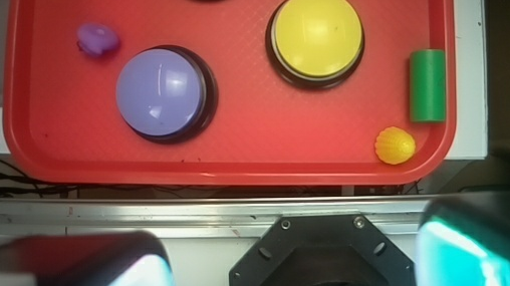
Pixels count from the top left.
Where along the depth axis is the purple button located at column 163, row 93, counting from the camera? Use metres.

That's 0.270 m.

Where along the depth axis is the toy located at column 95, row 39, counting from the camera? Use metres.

That's 0.279 m.

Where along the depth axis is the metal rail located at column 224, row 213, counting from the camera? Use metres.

That's 0.295 m.

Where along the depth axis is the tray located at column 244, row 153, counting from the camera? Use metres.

That's 0.303 m.

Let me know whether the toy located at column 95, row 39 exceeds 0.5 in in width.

Yes

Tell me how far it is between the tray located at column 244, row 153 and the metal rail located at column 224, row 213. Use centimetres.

Roughly 5.7 cm.

